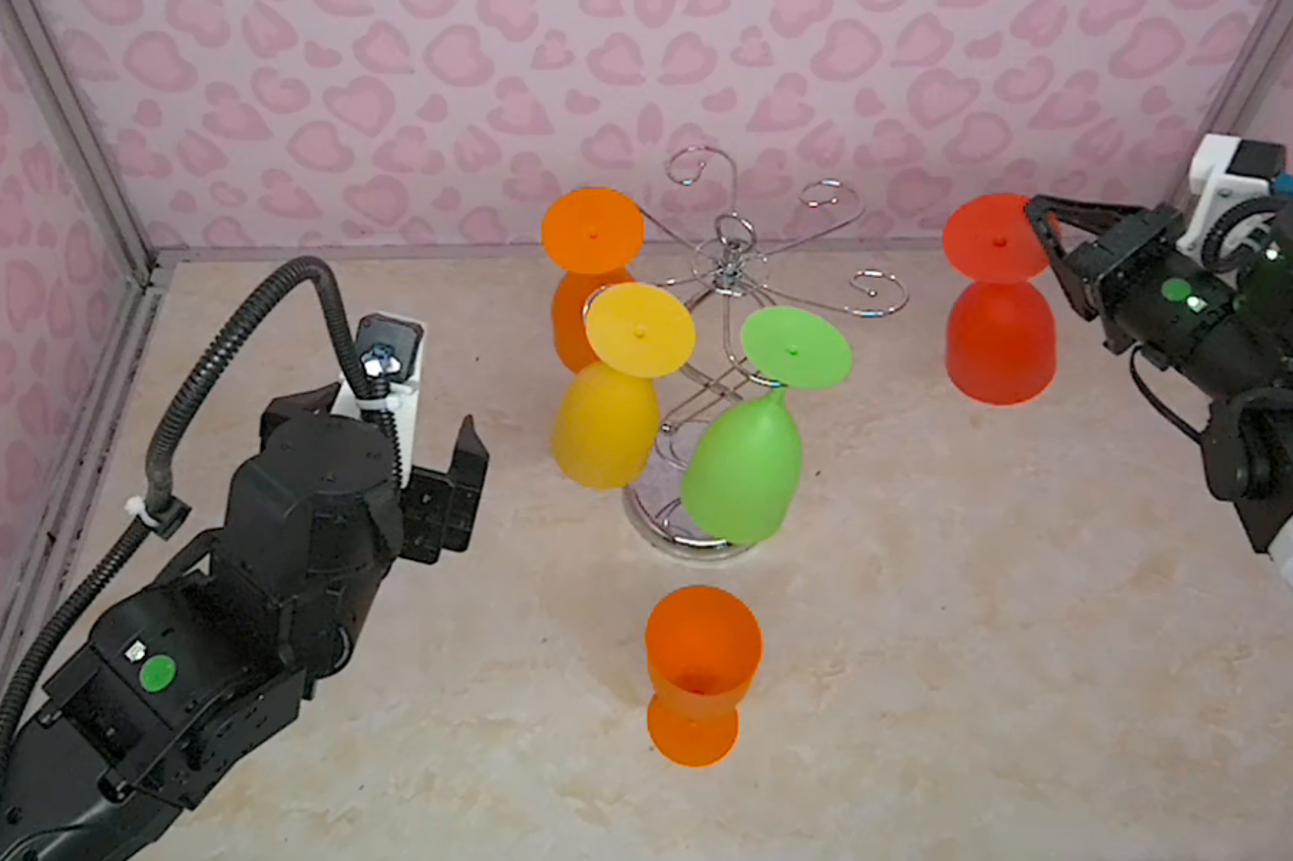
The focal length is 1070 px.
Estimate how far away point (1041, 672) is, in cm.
91.4
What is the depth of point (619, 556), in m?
0.98
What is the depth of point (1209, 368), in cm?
61.3
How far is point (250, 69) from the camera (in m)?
1.08
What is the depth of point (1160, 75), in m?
1.09
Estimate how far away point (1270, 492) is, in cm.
54.3
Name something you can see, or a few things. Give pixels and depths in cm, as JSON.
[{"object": "orange plastic wine glass", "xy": [700, 635], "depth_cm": 77.6}]
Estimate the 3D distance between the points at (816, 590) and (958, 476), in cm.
19.7
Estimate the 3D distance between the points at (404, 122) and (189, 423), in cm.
76.4
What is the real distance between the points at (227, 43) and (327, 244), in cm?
27.6
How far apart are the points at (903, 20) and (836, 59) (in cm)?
7.3
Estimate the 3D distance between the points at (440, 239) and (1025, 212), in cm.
70.6
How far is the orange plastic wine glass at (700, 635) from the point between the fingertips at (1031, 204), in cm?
38.1
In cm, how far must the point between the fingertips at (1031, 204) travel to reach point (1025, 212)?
0.7
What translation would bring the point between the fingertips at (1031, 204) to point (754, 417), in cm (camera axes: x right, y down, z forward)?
-18.7, 14.7, 1.1
